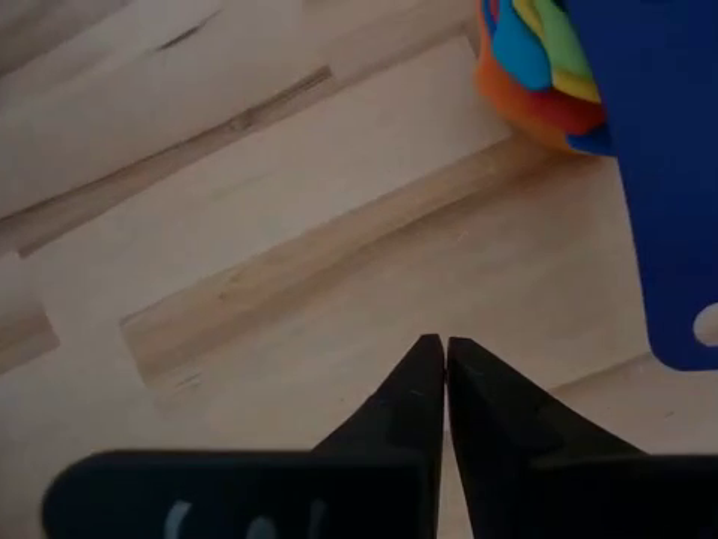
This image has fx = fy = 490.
[request] For this image, determine the depth of the dark blue handle seen at (708, 225). (Unit: inches) Round it. Just the number.
[reply] 4
[request] Which one's further back, the spot at (361, 437) or the spot at (94, 274)?
[reply] spot at (94, 274)
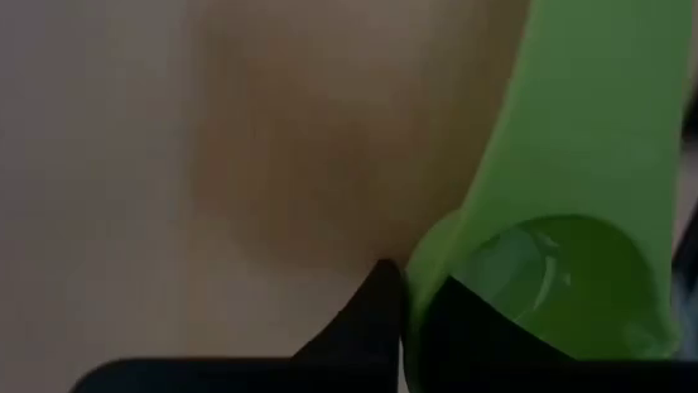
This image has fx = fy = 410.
[request] For this image, determine the depth of the spot at (689, 317). (Unit: inches) Round it. Just the number.
[reply] 6
[request] Which one's further back, the spot at (318, 338) or the spot at (428, 278)?
[reply] spot at (428, 278)
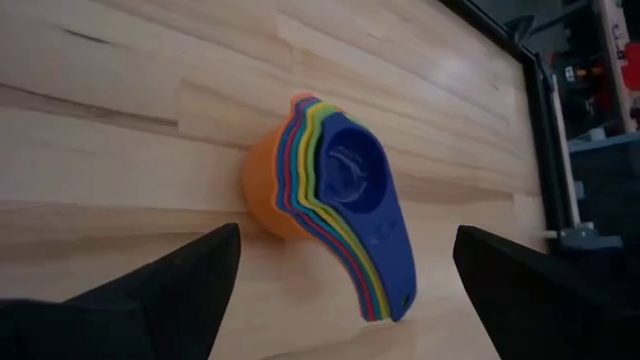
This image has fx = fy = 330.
[request] For this image, determine the depth of the handles seen at (384, 271). (Unit: inches) Round it. Just the number.
[reply] 7
[request] Which one's further back, the spot at (358, 190) or the spot at (391, 152)?
[reply] spot at (391, 152)
